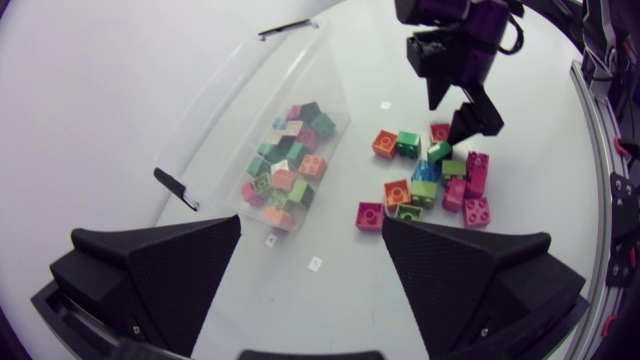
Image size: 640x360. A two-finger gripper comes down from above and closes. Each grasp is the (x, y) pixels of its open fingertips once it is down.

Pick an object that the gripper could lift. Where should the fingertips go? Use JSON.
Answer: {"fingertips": [[375, 127], [391, 172]]}

